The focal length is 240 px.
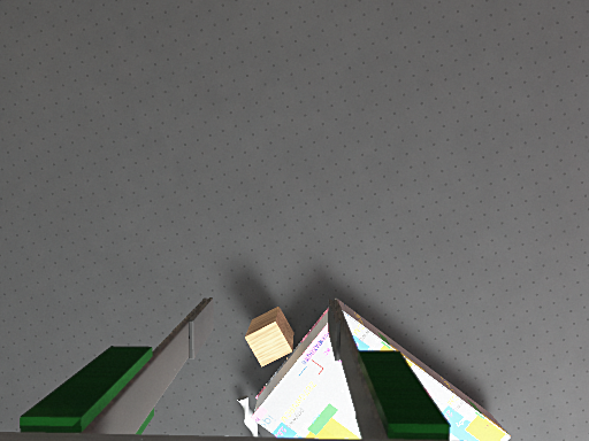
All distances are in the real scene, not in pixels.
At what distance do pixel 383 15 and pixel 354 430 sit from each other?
1.363 feet

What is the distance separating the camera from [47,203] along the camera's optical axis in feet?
0.872

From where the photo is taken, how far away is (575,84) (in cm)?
23.9

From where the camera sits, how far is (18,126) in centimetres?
26.0

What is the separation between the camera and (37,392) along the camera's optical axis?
28.6 cm

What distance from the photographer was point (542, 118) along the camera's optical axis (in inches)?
9.54

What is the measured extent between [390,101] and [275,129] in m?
0.119

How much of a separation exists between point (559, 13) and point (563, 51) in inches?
1.38

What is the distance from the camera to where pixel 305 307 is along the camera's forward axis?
0.267 meters

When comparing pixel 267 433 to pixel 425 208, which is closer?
pixel 425 208

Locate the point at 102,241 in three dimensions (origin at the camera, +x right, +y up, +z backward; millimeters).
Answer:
(-210, -23, -267)

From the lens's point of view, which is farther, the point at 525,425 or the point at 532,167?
the point at 525,425

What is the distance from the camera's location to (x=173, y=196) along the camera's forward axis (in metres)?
0.261

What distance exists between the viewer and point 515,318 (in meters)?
0.260

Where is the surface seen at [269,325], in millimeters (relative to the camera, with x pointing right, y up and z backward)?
(-24, -101, -234)

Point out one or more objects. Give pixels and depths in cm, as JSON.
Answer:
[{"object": "book", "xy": [327, 399], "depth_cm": 24.6}, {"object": "block", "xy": [270, 337], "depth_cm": 23.5}]

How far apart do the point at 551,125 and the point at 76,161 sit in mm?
490

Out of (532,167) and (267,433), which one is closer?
(532,167)
